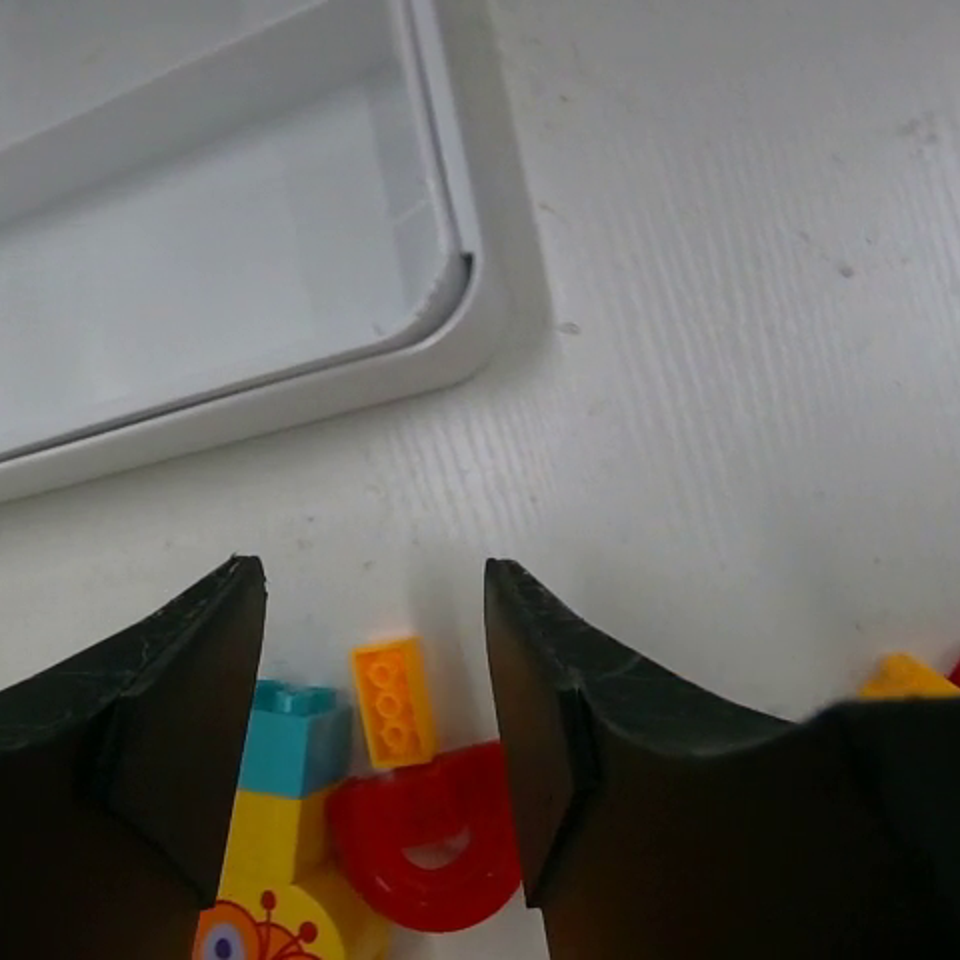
Camera directions only: what left/right, up/down and forward/back move takes the red arch at <433, 851> to the teal brick at <297, 731>? I need it in cm. 3 cm to the left, then 3 cm up, then 1 cm back
Is the small orange brick at <389, 701> wider than what fits between fingers that open to 4 cm? (yes/no) no
is the red arch down or up from the small orange brick at <389, 701> in the photo? one word answer down
